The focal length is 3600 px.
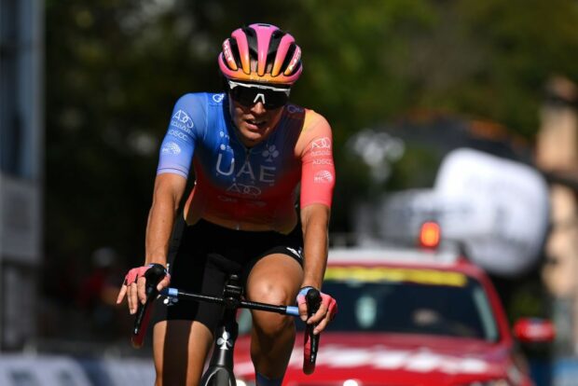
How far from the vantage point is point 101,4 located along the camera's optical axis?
62.5m

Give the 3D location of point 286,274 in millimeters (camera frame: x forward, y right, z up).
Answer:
(14789, -10, -335)

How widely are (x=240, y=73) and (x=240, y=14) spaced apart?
4756 cm

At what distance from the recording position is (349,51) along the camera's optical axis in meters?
66.2

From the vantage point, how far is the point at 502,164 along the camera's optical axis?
7719cm

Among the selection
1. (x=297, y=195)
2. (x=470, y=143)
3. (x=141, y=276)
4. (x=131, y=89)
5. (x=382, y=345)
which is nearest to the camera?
(x=141, y=276)

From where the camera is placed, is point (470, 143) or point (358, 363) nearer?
point (358, 363)

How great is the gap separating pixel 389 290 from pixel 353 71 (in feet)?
144

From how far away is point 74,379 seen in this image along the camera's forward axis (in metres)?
25.0

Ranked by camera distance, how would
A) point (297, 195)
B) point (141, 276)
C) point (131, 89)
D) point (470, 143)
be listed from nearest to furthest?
point (141, 276)
point (297, 195)
point (131, 89)
point (470, 143)

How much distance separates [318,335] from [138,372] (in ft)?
51.9

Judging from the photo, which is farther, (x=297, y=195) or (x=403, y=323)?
(x=403, y=323)

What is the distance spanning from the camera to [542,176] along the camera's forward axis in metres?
78.8

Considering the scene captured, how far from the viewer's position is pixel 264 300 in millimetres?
14508

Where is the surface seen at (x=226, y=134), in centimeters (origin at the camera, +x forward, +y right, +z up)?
(1510, -26, 24)

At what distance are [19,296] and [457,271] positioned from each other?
1098 inches

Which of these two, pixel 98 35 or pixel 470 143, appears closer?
pixel 98 35

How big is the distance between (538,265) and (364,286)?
57.2 metres

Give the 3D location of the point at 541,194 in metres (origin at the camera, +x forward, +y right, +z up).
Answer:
(77.75, 5.45, -0.03)

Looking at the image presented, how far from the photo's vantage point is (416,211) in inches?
2911

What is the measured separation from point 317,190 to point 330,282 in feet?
25.6

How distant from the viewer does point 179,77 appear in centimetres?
6191

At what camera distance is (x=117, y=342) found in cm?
5759
